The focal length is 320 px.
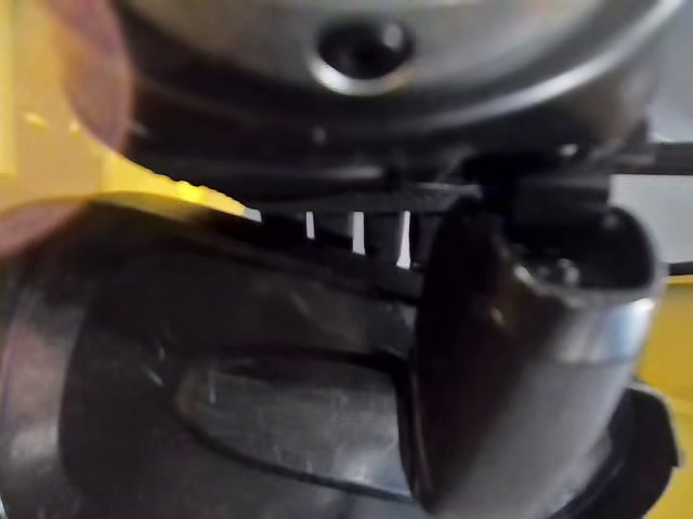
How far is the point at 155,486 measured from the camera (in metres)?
0.096

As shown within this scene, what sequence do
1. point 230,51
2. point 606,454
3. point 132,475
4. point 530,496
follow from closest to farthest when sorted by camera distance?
point 230,51, point 530,496, point 132,475, point 606,454

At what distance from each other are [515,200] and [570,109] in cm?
1.5

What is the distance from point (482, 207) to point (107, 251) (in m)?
0.109

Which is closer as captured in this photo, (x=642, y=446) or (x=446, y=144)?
(x=446, y=144)

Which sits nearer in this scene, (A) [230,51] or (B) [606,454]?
(A) [230,51]

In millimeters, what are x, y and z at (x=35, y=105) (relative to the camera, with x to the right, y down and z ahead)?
(-101, -53, 98)

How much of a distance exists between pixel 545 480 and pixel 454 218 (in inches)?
2.12

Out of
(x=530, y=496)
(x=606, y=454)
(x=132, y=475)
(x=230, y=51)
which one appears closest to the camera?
(x=230, y=51)

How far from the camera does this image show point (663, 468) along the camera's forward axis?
0.132 meters

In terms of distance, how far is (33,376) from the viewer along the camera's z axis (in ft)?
0.319

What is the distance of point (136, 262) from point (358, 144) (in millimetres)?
84

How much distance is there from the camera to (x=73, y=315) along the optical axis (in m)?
0.106

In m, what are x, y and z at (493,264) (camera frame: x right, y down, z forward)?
(0.021, -0.002, 0.052)

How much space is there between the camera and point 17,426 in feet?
0.296

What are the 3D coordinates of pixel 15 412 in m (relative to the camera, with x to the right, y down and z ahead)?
(-0.099, 0.039, 0.091)

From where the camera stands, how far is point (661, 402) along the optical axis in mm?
130

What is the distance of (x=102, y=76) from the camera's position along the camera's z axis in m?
0.044

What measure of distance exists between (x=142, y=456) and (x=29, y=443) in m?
0.032

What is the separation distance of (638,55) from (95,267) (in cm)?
13.7

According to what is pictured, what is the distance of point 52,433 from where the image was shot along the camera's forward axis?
0.096m

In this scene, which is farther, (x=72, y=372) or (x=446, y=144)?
(x=72, y=372)

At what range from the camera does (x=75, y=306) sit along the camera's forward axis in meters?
0.105
